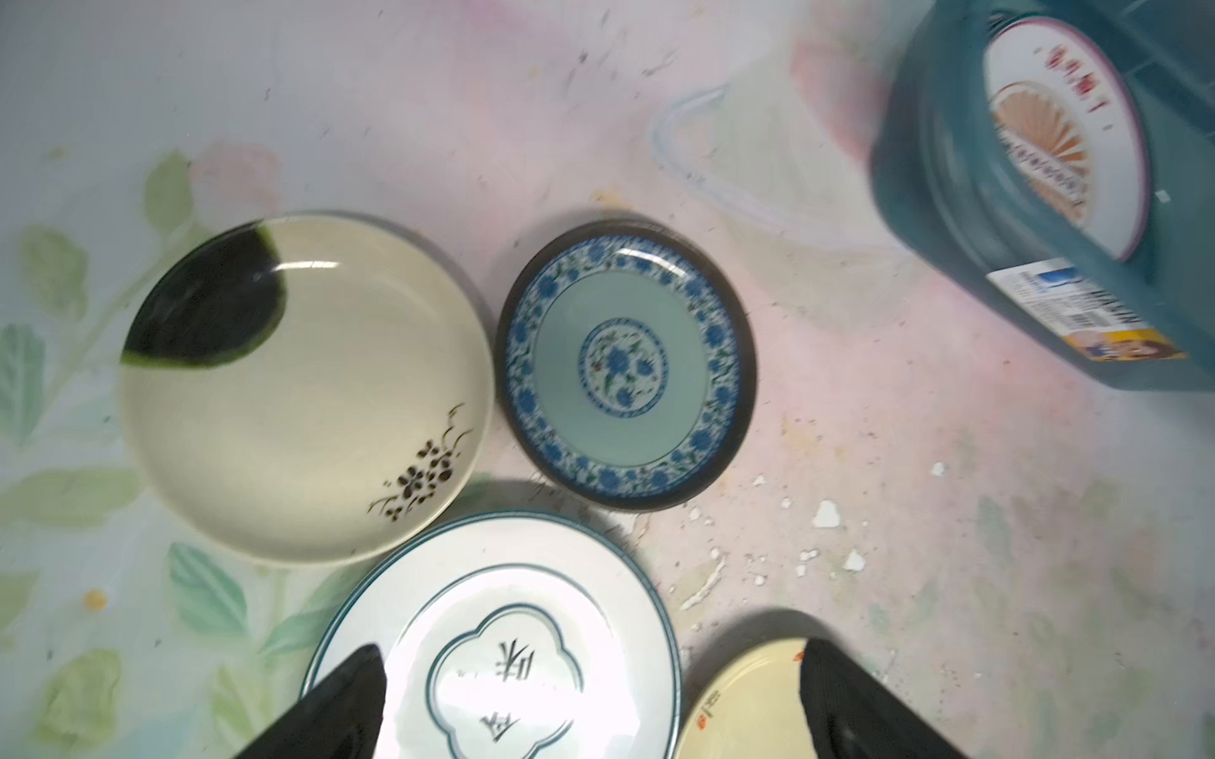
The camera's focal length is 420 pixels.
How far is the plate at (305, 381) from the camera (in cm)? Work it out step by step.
Actual size ≈ 15.3 cm
Edges: (299, 216), (313, 563)
Apparent size = √((313 - 299)² + (563 - 216)²) = 347 px
Depth = focal length × actual size / apparent size = 420 × 15.3 / 347 = 18.5 cm
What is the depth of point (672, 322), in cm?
26.0
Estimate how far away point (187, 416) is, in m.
0.19
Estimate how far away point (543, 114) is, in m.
0.25
